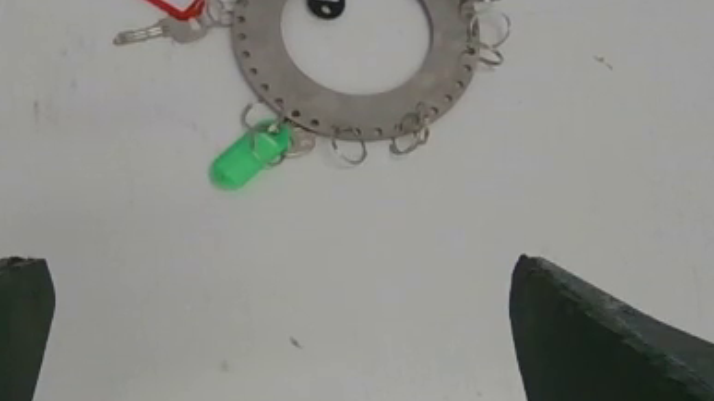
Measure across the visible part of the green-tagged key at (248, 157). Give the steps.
True size ≈ 5.0 cm
Edges: (217, 185), (287, 125)
Size in the image = √((287 − 217)² + (185 − 125)²) = 92 px
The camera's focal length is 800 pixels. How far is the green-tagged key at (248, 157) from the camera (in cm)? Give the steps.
Distance = focal length × true size ÷ size in the image = 800 × 5.0 ÷ 92 = 43.5 cm
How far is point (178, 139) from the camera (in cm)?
43.4
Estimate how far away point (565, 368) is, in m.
0.119
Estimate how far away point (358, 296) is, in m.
0.397
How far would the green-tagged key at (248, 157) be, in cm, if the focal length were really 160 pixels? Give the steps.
Distance = focal length × true size ÷ size in the image = 160 × 5.0 ÷ 92 = 8.7 cm
